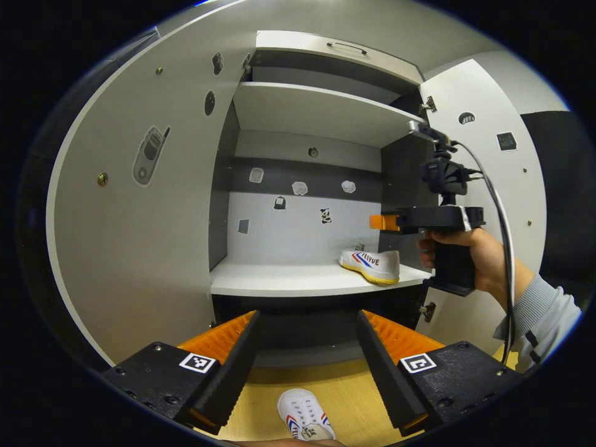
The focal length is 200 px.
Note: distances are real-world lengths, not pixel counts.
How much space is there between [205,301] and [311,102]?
485 millimetres

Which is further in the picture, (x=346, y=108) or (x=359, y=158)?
(x=359, y=158)

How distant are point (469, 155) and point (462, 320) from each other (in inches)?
14.53

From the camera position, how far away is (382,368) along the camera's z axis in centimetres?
7.0

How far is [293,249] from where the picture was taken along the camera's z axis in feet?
1.83

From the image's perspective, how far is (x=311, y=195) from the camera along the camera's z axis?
55.5 centimetres

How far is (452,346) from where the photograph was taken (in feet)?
0.19

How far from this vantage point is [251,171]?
1.726 feet

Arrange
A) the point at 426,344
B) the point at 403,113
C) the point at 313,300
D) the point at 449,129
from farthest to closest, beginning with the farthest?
the point at 313,300 > the point at 403,113 > the point at 449,129 > the point at 426,344

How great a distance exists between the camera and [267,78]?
16.85 inches

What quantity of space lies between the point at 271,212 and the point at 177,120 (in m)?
0.42

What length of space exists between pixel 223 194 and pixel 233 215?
97 mm

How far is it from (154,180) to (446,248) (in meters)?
0.31

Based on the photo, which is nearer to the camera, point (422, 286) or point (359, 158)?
point (422, 286)

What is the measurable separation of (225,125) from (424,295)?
621mm

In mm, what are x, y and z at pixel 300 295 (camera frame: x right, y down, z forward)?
(3, 132, 304)

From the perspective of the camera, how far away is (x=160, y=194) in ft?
0.44

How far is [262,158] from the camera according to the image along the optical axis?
52.7cm

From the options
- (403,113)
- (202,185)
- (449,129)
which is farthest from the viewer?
(403,113)

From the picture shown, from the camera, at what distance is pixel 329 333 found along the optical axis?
1.373 ft

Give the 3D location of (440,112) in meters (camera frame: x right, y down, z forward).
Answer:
(0.332, -0.305, 0.304)

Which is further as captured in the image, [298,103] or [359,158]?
[359,158]

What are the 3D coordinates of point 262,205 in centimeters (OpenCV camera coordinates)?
(-9.9, -5.5, 53.8)
